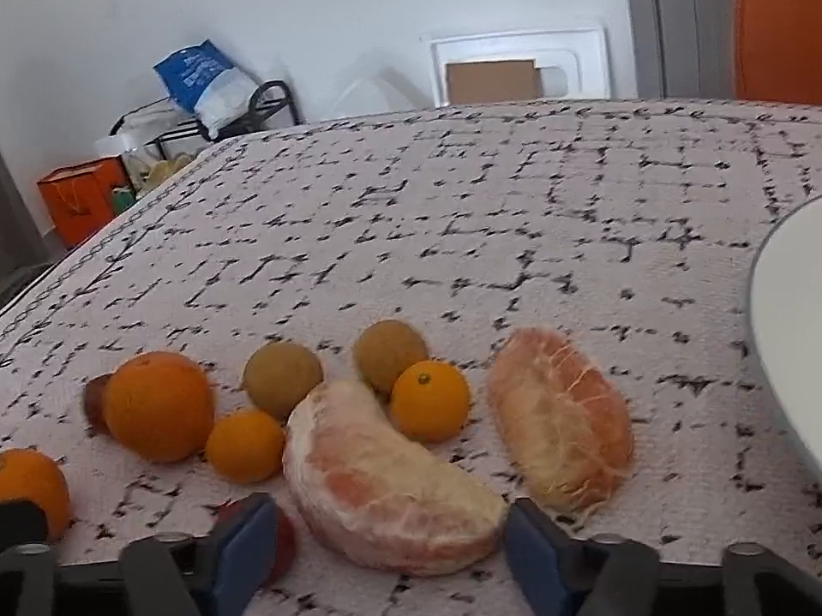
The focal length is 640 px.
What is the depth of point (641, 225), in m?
0.266
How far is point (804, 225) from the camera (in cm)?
18.3
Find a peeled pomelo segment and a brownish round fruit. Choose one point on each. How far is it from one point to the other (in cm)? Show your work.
Peeled pomelo segment: pixel (564, 426), depth ≈ 17.4 cm
Brownish round fruit: pixel (283, 372), depth ≈ 21.4 cm
Gap across the image ≈ 8.6 cm
Depth gap = 21.4 - 17.4 = 4.0 cm
Total distance = √(gap across the image² + depth gap²) = √(8.6² + 4.0²) = 9.5 cm
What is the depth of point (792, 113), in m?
0.334
